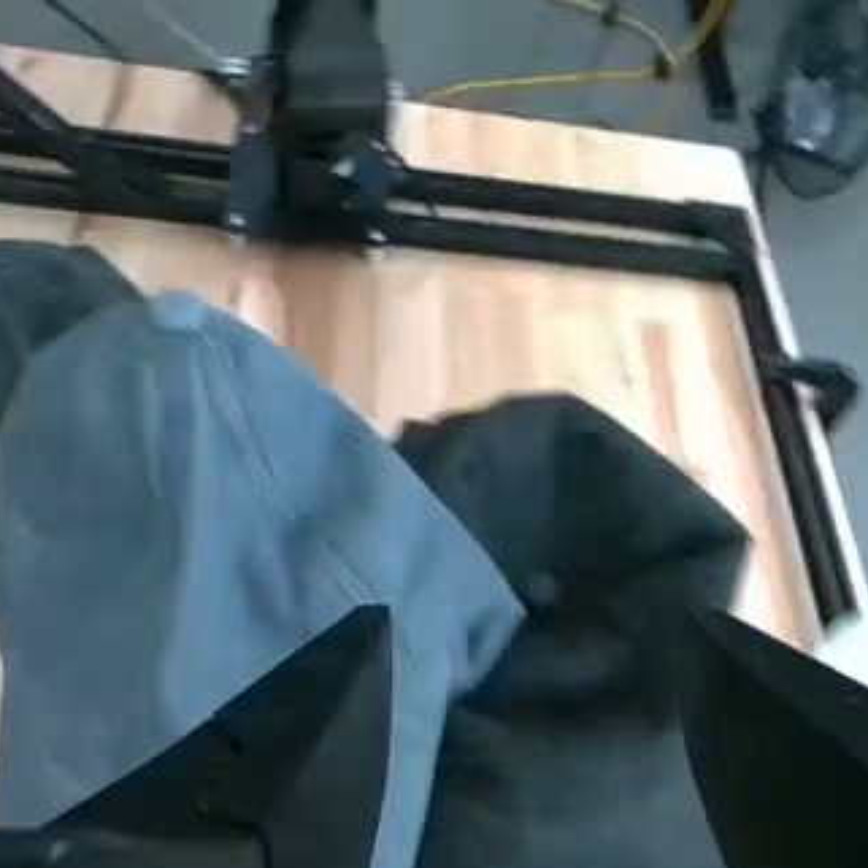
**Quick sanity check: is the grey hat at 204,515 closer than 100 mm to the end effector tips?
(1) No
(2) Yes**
(1)

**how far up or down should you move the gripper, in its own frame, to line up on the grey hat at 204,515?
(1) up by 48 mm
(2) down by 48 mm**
(2)

